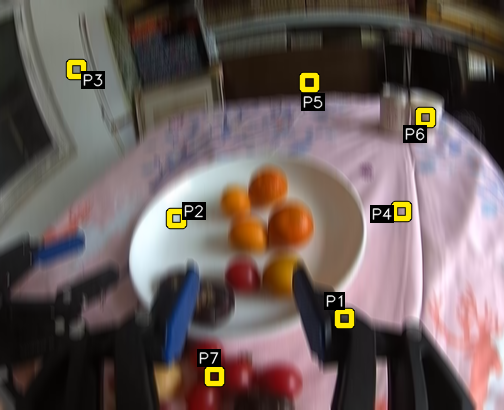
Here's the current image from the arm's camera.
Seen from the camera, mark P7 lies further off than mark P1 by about 2.6 inches.
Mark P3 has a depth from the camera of 36.6 inches.
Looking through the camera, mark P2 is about 11.8 inches away.
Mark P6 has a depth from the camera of 12.9 inches.
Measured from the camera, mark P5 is 42.1 inches away.
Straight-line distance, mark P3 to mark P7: 62.8 inches.
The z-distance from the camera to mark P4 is 9.8 inches.
